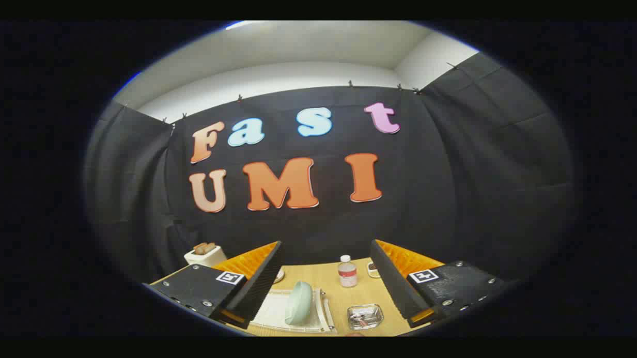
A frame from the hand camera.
Prompt: Between the spot at (406, 118) and the reddish label at pixel (346, 274), what's the distance in centimetres? A rough figure will do.
Response: 88 cm

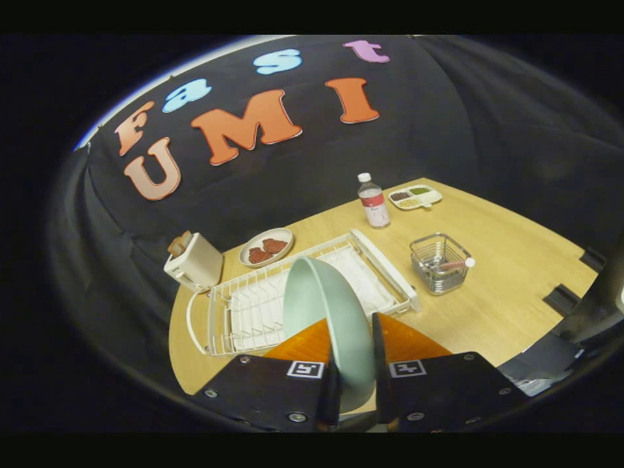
Prompt: Between the basket at pixel (437, 259) and the rack at pixel (255, 305), what's the distance in centimetres? A rough figure will do.
Response: 42 cm

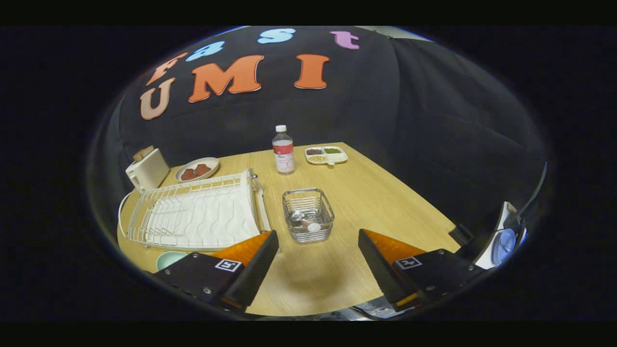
Prompt: Between the spot at (228, 238) and the spot at (346, 132), what's the distance in centimetres? A rough figure will do.
Response: 80 cm

